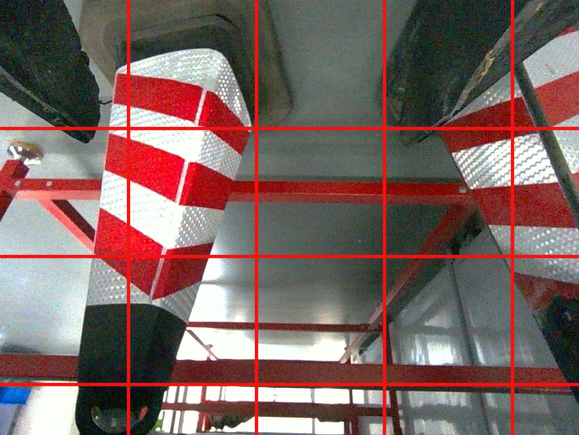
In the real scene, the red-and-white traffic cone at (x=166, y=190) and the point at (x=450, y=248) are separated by 114.2 centimeters, point to point.
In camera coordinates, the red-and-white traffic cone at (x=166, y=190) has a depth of 50.1 centimeters.
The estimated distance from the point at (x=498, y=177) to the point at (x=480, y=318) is 71.7 centimeters.
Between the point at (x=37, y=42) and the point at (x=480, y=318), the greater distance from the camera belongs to the point at (x=480, y=318).
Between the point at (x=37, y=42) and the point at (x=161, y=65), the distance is 58.1 centimeters.
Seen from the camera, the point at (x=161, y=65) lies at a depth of 60.2 centimeters.
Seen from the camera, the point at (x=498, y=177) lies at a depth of 52.9 centimeters.
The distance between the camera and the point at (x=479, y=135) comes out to 56.2 centimeters.
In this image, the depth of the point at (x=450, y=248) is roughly 132.5 centimeters.
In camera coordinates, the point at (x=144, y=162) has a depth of 52.8 centimeters.
